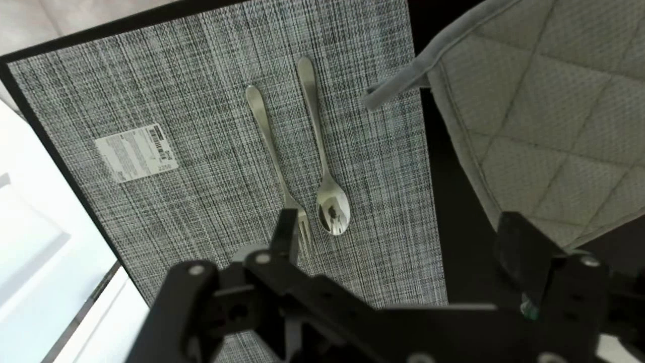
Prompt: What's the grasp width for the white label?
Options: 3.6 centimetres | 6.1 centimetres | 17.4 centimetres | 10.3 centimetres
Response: 6.1 centimetres

